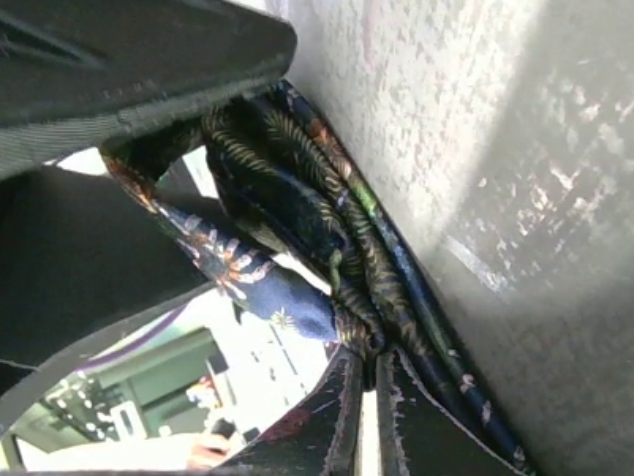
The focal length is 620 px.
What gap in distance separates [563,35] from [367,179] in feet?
0.23

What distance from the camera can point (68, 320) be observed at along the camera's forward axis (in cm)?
17.1

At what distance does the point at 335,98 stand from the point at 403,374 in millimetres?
58

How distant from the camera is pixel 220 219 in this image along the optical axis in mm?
155

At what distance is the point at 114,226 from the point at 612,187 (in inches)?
5.91

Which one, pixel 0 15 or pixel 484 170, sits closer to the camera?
pixel 484 170

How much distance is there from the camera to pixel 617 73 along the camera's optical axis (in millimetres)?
59

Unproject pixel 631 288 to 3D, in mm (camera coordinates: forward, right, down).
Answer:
(68, 36, 6)

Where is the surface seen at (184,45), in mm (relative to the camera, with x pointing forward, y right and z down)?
(116, -23, -34)

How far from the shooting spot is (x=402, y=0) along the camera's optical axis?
92 millimetres

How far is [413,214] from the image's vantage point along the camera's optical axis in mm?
118

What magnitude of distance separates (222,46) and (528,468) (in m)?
0.09

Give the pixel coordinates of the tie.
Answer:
[298, 219]

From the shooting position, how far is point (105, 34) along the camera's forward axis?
11.4 cm

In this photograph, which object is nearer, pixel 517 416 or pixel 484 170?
pixel 484 170

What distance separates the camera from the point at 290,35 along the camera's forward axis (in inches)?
4.82

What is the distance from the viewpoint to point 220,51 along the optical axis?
116mm

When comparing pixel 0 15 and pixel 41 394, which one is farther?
pixel 41 394
